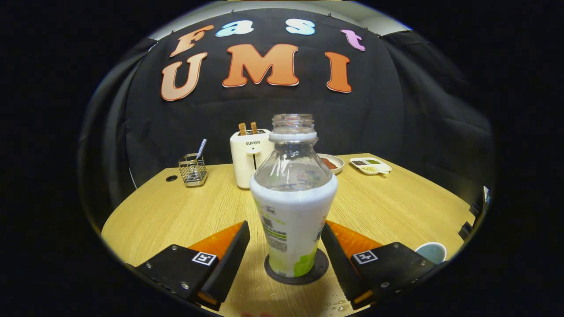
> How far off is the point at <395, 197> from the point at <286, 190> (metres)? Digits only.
0.397
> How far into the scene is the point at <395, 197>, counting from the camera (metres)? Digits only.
0.312
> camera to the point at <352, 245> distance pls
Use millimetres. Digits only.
87
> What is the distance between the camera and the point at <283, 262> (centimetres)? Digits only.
11.9
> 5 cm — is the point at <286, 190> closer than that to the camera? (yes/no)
no
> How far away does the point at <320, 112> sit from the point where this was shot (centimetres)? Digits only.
64.5
